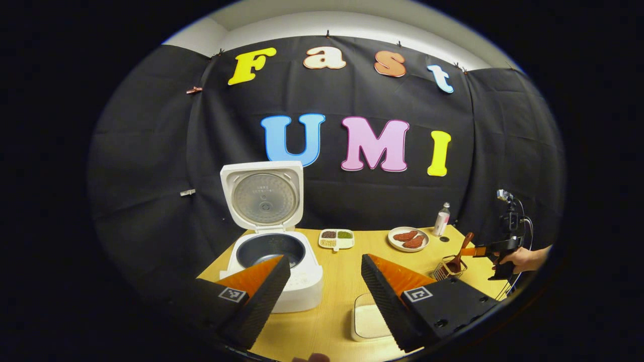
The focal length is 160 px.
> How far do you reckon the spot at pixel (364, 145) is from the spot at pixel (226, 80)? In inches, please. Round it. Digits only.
36
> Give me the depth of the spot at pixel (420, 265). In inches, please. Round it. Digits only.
18
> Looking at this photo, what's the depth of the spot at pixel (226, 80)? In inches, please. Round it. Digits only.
25
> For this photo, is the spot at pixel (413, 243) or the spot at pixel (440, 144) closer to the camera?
spot at pixel (413, 243)
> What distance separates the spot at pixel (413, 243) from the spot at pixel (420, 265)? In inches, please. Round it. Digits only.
6
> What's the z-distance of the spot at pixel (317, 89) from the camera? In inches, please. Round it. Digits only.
26
